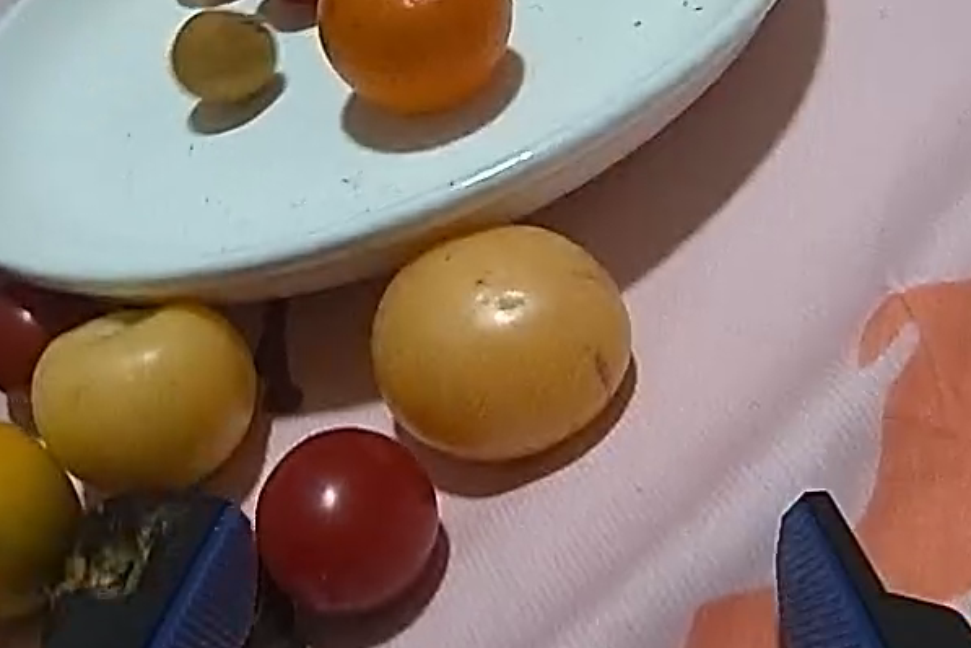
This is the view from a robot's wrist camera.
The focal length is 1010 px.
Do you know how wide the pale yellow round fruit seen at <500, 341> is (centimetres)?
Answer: About 4.3 centimetres, judging by the image.
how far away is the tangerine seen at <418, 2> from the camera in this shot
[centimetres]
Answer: About 21.6 centimetres from the camera.
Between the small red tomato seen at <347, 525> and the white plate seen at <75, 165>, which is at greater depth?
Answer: Probably the white plate.
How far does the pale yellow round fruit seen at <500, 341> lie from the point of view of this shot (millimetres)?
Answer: Its depth is about 159 millimetres.
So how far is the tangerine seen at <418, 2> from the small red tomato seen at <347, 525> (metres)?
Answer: Close to 0.120 metres.
